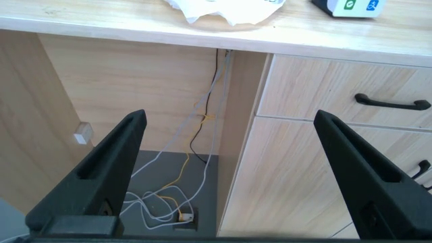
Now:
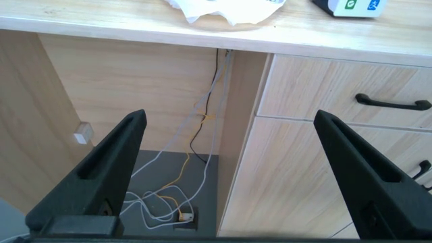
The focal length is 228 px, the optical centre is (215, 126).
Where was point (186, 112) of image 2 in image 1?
[186, 112]
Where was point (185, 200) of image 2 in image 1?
[185, 200]
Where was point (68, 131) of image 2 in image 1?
[68, 132]
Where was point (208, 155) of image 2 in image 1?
[208, 155]
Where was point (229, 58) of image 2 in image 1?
[228, 58]
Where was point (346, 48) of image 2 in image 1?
[345, 48]
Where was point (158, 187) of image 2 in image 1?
[158, 188]
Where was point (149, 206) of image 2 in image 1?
[149, 207]
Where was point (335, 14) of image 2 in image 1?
[334, 14]
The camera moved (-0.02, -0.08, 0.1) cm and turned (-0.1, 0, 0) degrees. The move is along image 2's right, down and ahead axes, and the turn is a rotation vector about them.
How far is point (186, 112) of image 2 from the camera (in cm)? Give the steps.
In image 1: (186, 112)
Lens distortion: small
With the camera's turn undone = (186, 112) rotated by (0.1, 0, 0) degrees = (186, 112)
Shift in x = 186 - 186 = 0 px, too small to triangulate
Depth ≈ 110.8 cm
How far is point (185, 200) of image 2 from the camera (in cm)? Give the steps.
In image 1: (185, 200)
Lens distortion: small
With the camera's turn undone = (185, 200) rotated by (0.1, 0, 0) degrees = (185, 200)
Shift in x = 185 - 185 = 0 px, too small to triangulate
Depth ≈ 116.0 cm
